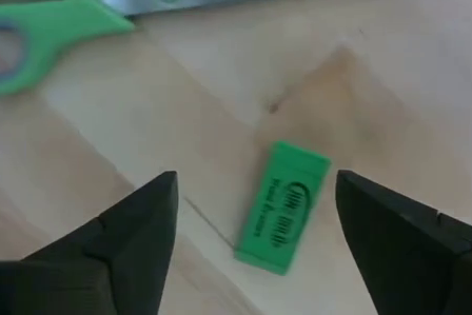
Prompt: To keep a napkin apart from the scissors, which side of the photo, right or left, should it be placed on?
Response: right

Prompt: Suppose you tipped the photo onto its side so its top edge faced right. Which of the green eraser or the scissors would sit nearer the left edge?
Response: the green eraser

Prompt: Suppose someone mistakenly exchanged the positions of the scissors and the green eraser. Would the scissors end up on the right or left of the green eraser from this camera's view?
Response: right

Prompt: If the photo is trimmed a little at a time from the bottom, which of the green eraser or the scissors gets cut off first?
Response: the green eraser

